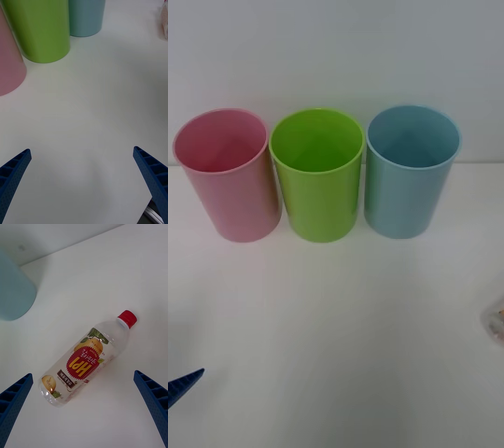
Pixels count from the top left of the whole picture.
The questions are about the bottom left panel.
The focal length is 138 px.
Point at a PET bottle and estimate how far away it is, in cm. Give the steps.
Pixel: (87, 358)
Endpoints: (44, 397), (133, 314)
Span in pixels = sqrt((133 - 44)**2 + (397 - 314)**2) = 122 px
Physical span ~ 20.7 cm
Depth = focal length * physical span / span in pixels = 138 * 20.7 / 122 = 23.4 cm
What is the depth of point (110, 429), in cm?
23.3
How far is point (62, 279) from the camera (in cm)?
38.8
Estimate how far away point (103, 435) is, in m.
0.23
